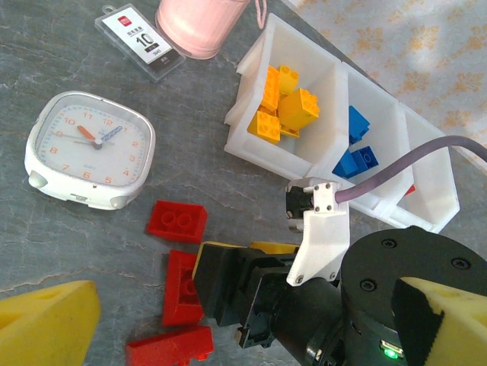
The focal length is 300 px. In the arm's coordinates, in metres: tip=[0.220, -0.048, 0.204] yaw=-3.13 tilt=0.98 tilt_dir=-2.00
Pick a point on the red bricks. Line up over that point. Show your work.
Red bricks: pixel (176, 221)
Where the gripper would land: (122, 304)
Gap right in the picture ≈ 0.034 m
Gap up in the picture ≈ 0.072 m
Picture right, in the arm's axes = (cos(yaw), sin(yaw)) = (cos(-3.13), sin(-3.13)) = (-1.000, -0.012)
Picture up, in the arm's axes = (-sin(yaw), cos(yaw)) = (0.012, -1.000)
Move = gap right * picture right + gap up * picture up = 0.034 * (-1.000, -0.012) + 0.072 * (0.012, -1.000) = (-0.033, -0.072) m
Goal = tip + move = (0.220, -0.048) + (-0.033, -0.072) = (0.187, -0.120) m
Length of the move = sqrt((-0.033)^2 + (-0.072)^2) = 0.079 m
Lined up before moving (within 0.02 m)? 0.079 >= 0.02, so no
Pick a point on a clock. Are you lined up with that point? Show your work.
Clock: pixel (90, 149)
Where the gripper would land: (122, 304)
Gap right in the picture ≈ -0.049 m
Gap up in the picture ≈ 0.119 m
Picture right, in the arm's axes = (cos(yaw), sin(yaw)) = (cos(-3.13), sin(-3.13)) = (-1.000, -0.012)
Picture up, in the arm's axes = (-sin(yaw), cos(yaw)) = (0.012, -1.000)
Move = gap right * picture right + gap up * picture up = -0.049 * (-1.000, -0.012) + 0.119 * (0.012, -1.000) = (0.050, -0.118) m
Goal = tip + move = (0.220, -0.048) + (0.050, -0.118) = (0.270, -0.166) m
Length of the move = sqrt(0.050^2 + (-0.118)^2) = 0.128 m
Lined up (within 0.02 m)? 0.128 >= 0.02, so no
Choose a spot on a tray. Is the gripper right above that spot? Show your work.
Tray: pixel (243, 129)
Where the gripper would land: (122, 304)
Gap right in the picture ≈ 0.090 m
Gap up in the picture ≈ 0.172 m
Picture right, in the arm's axes = (cos(yaw), sin(yaw)) = (cos(-3.13), sin(-3.13)) = (-1.000, -0.012)
Picture up, in the arm's axes = (-sin(yaw), cos(yaw)) = (0.012, -1.000)
Move = gap right * picture right + gap up * picture up = 0.090 * (-1.000, -0.012) + 0.172 * (0.012, -1.000) = (-0.088, -0.173) m
Goal = tip + move = (0.220, -0.048) + (-0.088, -0.173) = (0.132, -0.221) m
Length of the move = sqrt((-0.088)^2 + (-0.173)^2) = 0.194 m
Lined up (within 0.02 m)? 0.194 >= 0.02, so no
